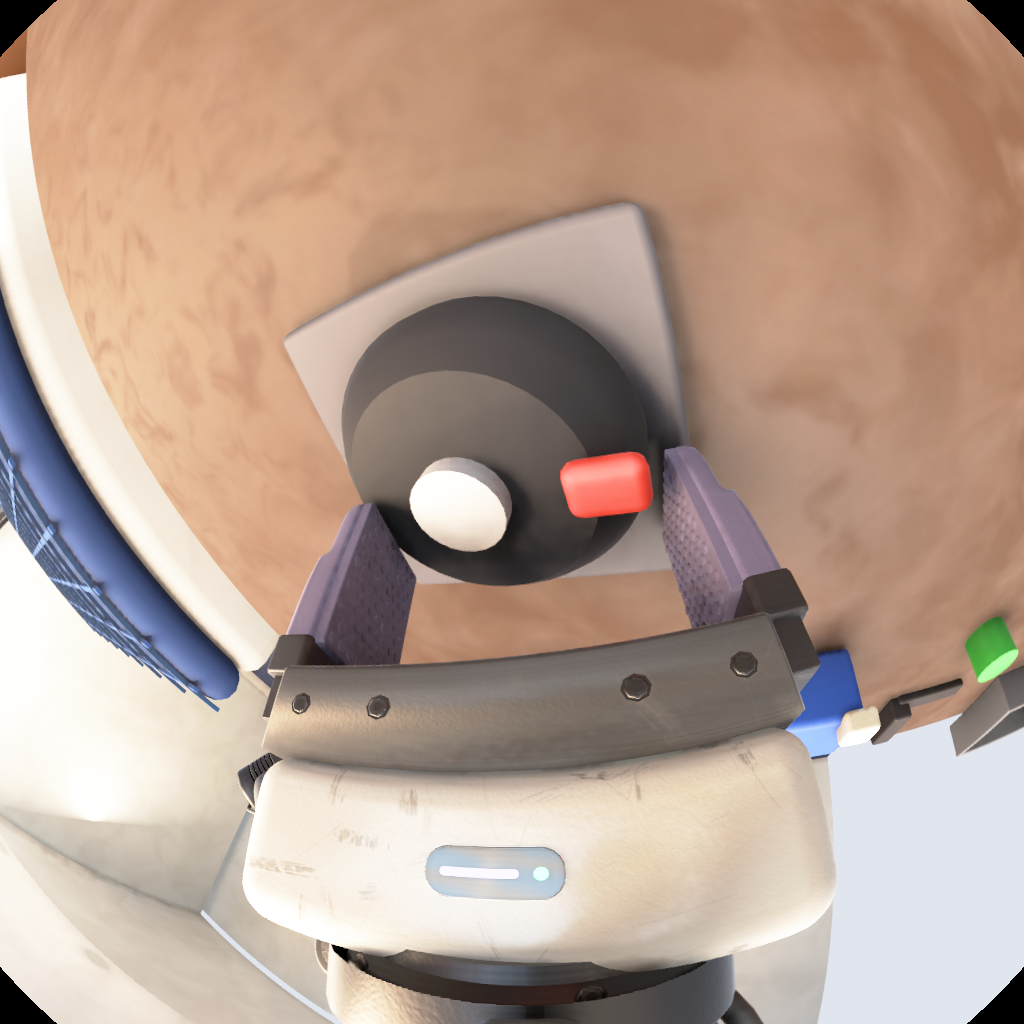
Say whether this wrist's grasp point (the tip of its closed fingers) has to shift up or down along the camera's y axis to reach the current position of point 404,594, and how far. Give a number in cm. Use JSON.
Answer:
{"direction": "down", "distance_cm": 2.5}

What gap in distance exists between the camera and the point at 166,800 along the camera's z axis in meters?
2.150

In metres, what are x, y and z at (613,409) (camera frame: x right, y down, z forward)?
(0.026, -0.026, 0.101)

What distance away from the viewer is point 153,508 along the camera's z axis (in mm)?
573

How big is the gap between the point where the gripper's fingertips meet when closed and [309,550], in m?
0.152

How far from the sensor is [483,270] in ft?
0.329

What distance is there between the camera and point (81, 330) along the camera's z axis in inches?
6.07

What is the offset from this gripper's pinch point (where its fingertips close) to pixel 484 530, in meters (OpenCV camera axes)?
(-0.012, 0.002, -0.020)

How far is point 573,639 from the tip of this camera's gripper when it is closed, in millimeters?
107

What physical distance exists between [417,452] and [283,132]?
0.423 ft

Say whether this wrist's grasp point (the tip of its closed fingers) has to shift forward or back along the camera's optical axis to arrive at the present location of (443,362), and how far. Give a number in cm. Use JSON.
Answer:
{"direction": "back", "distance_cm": 3.6}

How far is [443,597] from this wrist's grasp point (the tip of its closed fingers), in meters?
0.101

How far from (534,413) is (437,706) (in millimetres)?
68

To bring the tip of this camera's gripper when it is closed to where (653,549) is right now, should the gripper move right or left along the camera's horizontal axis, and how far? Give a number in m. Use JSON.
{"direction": "right", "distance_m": 0.049}

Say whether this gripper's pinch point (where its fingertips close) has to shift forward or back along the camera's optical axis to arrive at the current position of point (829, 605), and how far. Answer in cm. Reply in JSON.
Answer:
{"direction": "forward", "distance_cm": 2.4}

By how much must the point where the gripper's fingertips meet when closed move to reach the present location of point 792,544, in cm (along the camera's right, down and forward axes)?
(11.0, 1.0, 1.0)

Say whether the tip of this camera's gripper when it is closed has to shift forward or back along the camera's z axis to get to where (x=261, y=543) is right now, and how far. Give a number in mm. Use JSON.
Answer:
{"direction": "forward", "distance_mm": 101}

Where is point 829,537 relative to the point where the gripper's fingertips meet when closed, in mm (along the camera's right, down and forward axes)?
(126, 7, 3)

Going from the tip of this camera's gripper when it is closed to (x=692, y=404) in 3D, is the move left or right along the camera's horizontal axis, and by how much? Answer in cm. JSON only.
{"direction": "right", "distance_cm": 5.3}

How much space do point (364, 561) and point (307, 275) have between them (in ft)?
0.341
